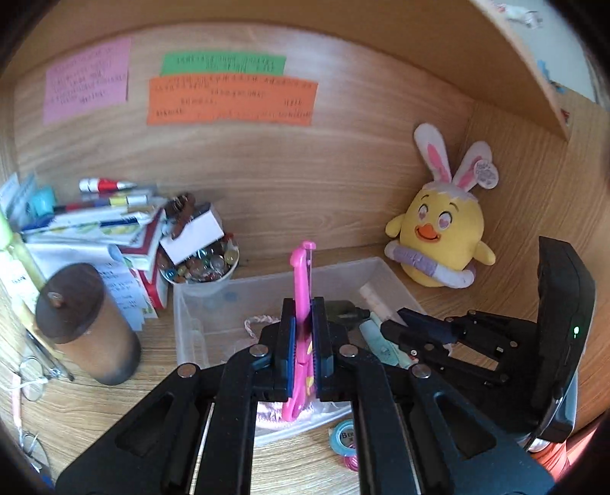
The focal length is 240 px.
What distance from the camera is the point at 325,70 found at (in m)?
0.23

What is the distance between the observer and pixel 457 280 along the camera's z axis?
0.30 m

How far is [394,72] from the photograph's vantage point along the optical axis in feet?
0.83

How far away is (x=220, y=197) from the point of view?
0.30m

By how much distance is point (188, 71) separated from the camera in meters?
0.18

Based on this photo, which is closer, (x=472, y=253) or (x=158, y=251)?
(x=158, y=251)

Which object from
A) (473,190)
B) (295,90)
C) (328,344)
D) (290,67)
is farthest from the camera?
(473,190)

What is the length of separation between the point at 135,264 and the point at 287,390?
0.707ft

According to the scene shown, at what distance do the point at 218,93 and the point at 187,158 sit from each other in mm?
89

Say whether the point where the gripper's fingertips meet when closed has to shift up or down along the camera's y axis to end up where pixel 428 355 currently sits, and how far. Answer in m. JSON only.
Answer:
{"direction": "down", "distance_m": 0.038}

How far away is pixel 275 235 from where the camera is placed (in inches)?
14.59

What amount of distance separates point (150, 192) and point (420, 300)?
43.2 cm

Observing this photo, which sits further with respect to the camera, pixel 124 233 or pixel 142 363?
pixel 142 363

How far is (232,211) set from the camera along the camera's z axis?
320 mm

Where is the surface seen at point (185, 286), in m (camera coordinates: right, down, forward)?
(-0.121, 0.040, 0.212)

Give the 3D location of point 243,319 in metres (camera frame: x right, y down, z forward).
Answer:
(-0.078, 0.092, 0.278)

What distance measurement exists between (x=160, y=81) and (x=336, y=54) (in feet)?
0.71

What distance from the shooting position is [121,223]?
0.565 feet

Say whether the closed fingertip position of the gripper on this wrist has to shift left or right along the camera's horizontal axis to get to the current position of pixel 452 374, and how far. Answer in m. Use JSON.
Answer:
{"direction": "right", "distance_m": 0.090}

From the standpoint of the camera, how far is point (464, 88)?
27.0 centimetres

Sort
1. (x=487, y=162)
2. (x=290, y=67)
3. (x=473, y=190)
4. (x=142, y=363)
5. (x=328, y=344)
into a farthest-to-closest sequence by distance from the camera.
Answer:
(x=473, y=190)
(x=487, y=162)
(x=290, y=67)
(x=142, y=363)
(x=328, y=344)

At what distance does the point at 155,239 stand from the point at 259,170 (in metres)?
0.16

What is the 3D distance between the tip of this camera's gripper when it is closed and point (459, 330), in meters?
0.13

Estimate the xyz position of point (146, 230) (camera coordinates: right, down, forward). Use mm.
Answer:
(-168, -18, 207)

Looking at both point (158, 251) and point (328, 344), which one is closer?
point (328, 344)

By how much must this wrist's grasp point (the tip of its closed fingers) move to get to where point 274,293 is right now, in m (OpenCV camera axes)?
(-0.036, 0.019, 0.137)

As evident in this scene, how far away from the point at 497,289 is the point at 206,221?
47.6 cm
